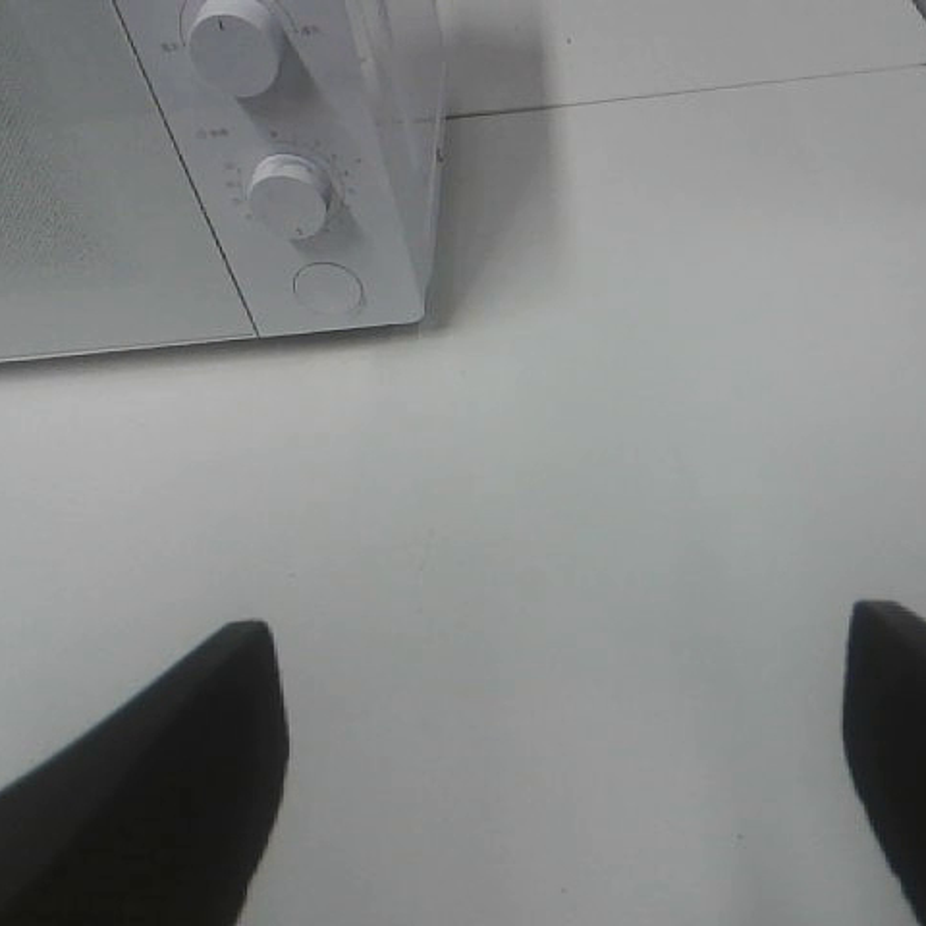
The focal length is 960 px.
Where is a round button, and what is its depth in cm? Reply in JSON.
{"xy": [234, 39], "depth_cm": 39.3}
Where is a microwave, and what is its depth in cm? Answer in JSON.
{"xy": [163, 172], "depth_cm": 45.2}
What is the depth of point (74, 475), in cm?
48.2
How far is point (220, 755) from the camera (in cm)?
10.5
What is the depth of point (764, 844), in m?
0.341
